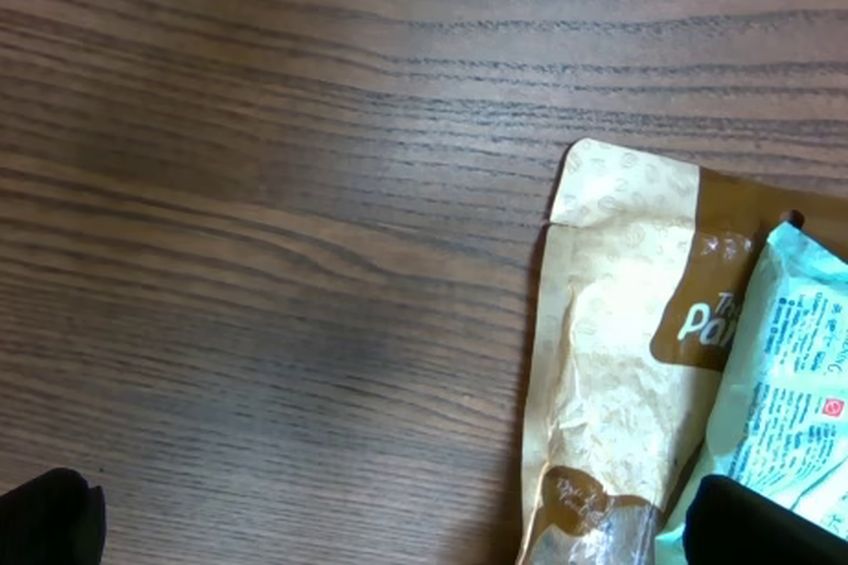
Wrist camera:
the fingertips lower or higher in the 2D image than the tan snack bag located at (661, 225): Lower.
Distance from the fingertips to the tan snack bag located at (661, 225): 14.0 cm.
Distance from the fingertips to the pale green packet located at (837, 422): 15.8 cm.
